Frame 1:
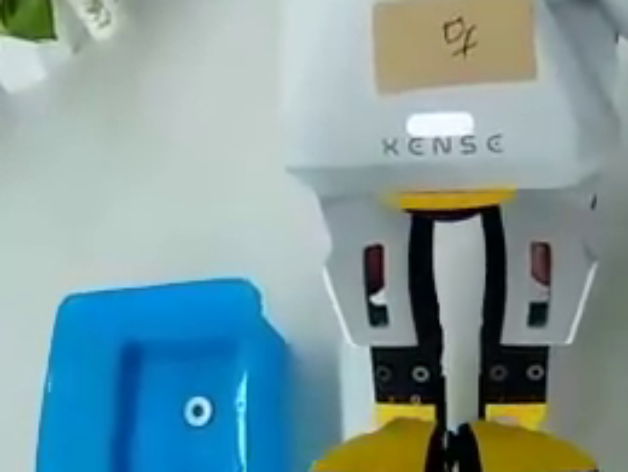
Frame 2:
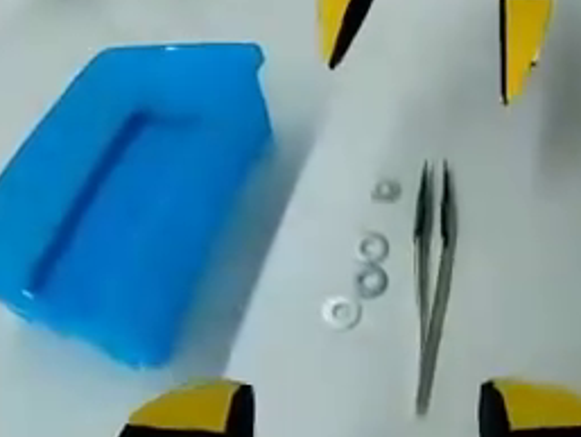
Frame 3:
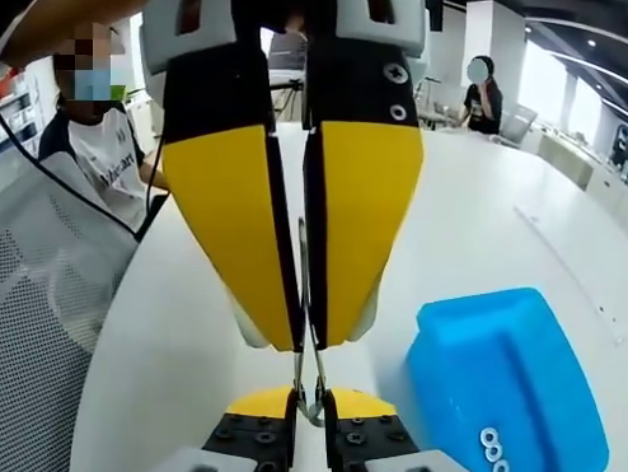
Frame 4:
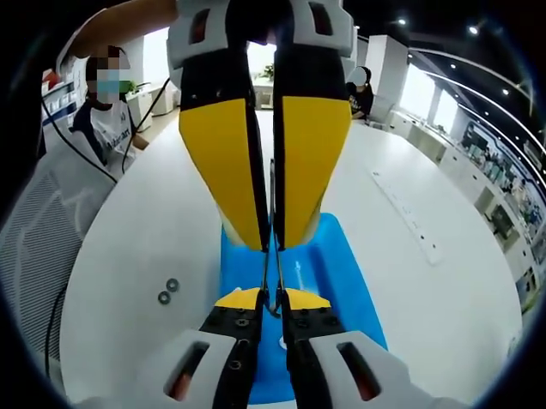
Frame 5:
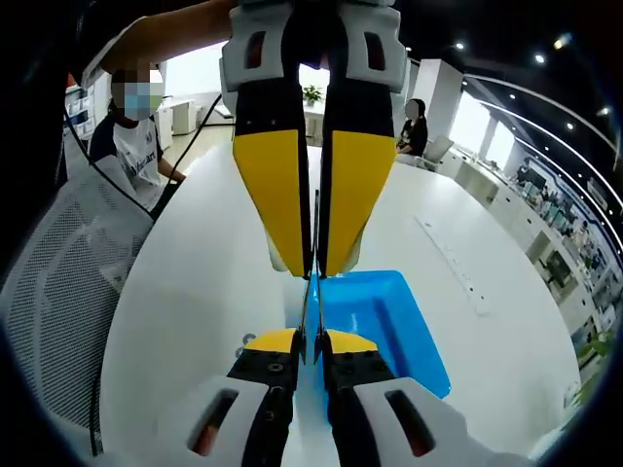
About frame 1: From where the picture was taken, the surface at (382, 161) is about 0.079 meters away.
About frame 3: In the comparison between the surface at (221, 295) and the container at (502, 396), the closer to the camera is the container at (502, 396).
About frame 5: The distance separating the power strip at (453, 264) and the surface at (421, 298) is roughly 0.150 meters.
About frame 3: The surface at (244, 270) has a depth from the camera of 0.049 meters.
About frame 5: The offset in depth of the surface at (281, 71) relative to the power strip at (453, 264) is -0.304 meters.
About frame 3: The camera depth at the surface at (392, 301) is 0.219 meters.
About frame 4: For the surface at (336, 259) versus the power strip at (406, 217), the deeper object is the power strip at (406, 217).
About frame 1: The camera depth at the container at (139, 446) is 0.251 meters.
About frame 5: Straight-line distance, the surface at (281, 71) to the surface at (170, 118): 4.035 meters.
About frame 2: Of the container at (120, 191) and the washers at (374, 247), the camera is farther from the container.
